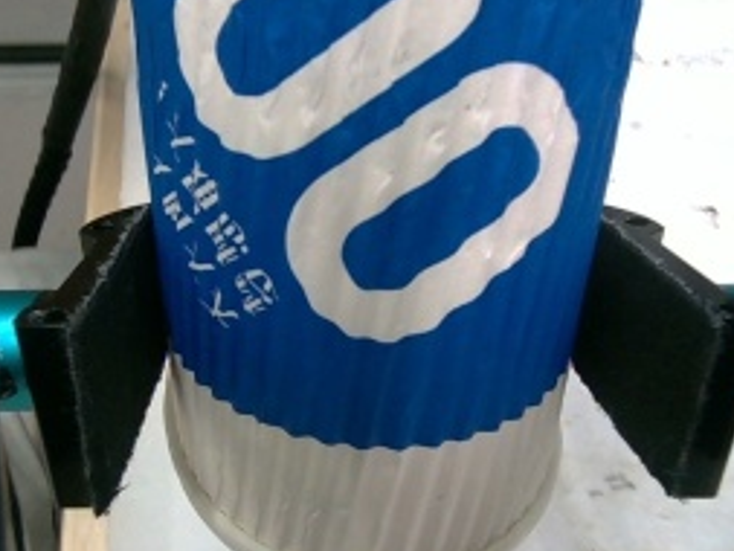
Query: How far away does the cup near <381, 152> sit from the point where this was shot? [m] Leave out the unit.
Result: 0.069
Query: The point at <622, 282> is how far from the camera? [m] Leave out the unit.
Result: 0.097
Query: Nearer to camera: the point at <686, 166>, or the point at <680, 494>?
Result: point at <680, 494>
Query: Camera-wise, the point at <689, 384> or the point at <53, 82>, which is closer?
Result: point at <689, 384>
